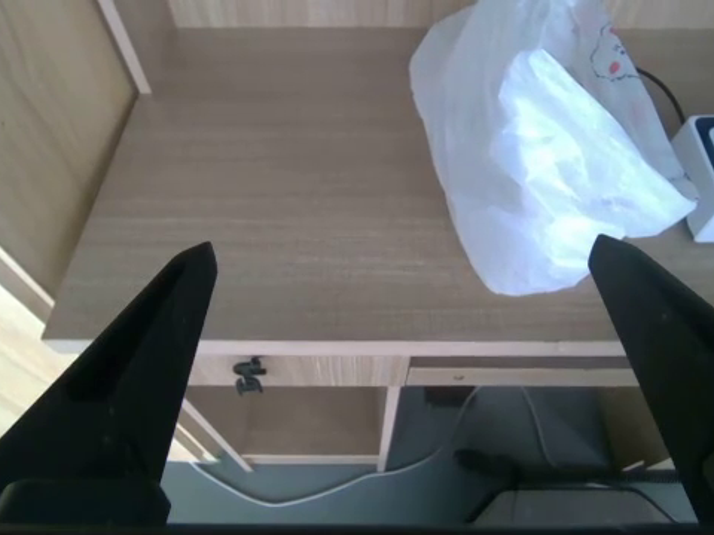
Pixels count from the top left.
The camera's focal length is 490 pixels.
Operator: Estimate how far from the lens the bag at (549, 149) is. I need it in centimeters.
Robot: about 32.3 centimeters
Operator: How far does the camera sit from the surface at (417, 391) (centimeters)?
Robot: about 111.0 centimeters
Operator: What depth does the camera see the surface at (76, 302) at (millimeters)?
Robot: about 429 millimeters
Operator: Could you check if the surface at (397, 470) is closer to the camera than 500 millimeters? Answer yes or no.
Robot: no
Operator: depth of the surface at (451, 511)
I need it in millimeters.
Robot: about 971 millimeters
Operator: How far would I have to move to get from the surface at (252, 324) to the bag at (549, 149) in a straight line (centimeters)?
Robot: about 26.5 centimeters
